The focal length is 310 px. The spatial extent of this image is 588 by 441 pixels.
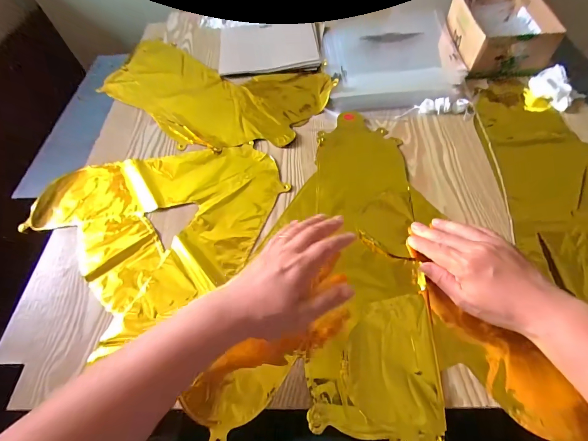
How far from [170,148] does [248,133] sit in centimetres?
13.1

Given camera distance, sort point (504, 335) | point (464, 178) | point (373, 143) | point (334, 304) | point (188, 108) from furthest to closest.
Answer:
point (188, 108), point (373, 143), point (464, 178), point (504, 335), point (334, 304)

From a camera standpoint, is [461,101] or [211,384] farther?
[461,101]

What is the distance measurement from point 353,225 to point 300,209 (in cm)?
7.4

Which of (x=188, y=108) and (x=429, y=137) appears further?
(x=188, y=108)

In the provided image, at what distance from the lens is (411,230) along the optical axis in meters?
0.381

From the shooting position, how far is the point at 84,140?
0.649 metres

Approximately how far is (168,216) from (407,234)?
32.0 centimetres

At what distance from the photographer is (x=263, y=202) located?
0.427 meters

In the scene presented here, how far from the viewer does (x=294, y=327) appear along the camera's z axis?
269mm

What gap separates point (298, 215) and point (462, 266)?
201mm

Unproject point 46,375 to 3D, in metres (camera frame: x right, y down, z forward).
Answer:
(-0.265, 0.166, 0.327)

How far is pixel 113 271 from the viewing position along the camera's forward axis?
14.85 inches

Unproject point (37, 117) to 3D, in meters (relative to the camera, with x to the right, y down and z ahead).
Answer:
(-0.472, -0.190, 0.563)

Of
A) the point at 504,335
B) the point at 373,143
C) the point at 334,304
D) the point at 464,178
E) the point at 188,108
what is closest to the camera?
the point at 334,304

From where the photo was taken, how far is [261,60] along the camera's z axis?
63.4 cm

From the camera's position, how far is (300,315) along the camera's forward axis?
27.2 centimetres

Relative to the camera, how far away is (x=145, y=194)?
0.444m

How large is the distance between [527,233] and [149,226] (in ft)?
1.597

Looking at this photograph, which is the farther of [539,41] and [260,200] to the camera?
[539,41]

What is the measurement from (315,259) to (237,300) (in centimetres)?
8.0

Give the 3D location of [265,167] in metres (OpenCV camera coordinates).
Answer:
(-0.043, -0.080, 0.460)

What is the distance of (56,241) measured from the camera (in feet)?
1.352
